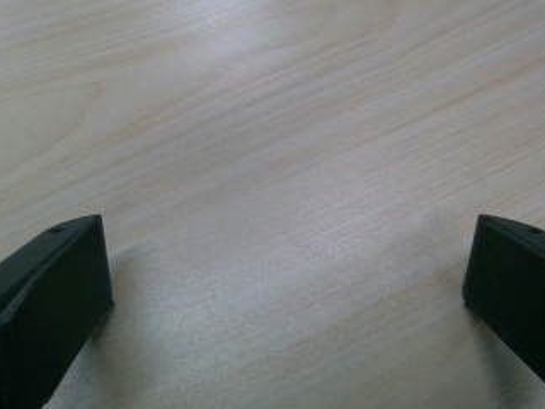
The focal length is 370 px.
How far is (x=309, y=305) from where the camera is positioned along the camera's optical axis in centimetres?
11.5

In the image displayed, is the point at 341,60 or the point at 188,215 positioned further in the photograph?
the point at 341,60

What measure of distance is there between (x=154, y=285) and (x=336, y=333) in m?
0.06

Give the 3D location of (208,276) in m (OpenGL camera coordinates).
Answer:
(-0.021, -0.023, -0.118)

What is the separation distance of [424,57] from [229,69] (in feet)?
0.28

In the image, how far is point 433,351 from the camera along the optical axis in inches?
4.39

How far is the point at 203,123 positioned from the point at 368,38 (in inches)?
3.43

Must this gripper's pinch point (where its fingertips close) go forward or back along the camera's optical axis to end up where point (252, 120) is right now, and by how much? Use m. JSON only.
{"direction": "forward", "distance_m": 0.032}

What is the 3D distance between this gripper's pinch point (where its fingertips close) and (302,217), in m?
0.02

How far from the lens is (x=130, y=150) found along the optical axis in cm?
13.8

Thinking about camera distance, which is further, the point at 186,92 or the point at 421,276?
the point at 186,92

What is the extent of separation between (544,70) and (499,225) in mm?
122

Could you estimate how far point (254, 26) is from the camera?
6.75 inches

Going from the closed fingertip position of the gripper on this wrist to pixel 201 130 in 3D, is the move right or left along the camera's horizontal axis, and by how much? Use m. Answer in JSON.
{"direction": "left", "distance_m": 0.030}

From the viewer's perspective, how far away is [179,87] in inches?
6.00

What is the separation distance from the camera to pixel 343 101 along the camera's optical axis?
0.15 meters

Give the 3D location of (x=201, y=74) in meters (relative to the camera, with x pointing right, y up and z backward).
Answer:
(-0.030, 0.056, -0.156)

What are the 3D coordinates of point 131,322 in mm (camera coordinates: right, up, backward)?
(-43, -36, -110)

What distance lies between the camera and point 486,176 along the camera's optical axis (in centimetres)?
14.0

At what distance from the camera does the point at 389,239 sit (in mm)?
127

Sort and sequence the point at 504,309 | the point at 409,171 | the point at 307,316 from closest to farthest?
the point at 504,309
the point at 307,316
the point at 409,171

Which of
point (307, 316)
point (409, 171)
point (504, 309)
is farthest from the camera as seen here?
point (409, 171)

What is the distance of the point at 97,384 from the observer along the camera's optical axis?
0.331 feet

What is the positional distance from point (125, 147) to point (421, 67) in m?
0.13

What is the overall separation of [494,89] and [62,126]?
0.18 m

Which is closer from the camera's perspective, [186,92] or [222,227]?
[222,227]

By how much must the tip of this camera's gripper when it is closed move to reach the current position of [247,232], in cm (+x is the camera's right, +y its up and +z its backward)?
(-1.1, -0.2, -1.1)
